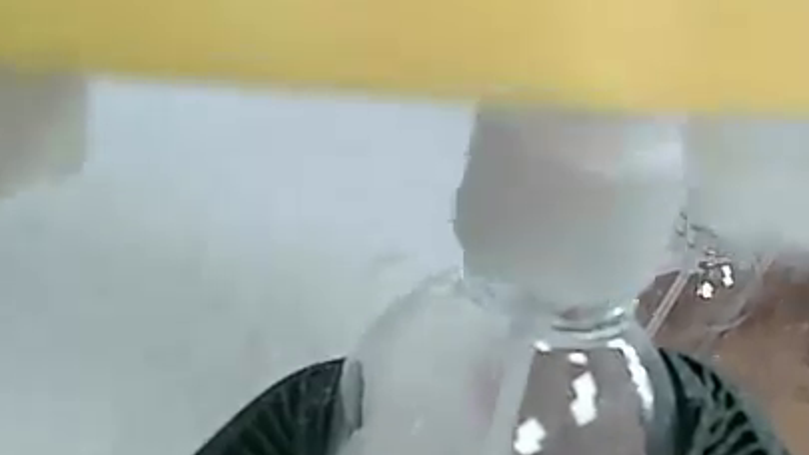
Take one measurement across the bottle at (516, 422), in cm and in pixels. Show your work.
Real size ≈ 4.2 cm
Edges: (347, 417), (672, 428)
Size in pixels = √((672 - 347)² + (428 - 417)²) = 325 px
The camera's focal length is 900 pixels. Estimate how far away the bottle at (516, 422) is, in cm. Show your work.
Distance = focal length · real size / size in pixels = 900 · 4.2 / 325 = 11.6 cm
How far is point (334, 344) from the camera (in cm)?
34.4
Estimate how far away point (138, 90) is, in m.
0.46
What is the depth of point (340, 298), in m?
0.36
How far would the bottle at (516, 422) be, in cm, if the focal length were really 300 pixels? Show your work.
Distance = focal length · real size / size in pixels = 300 · 4.2 / 325 = 3.9 cm
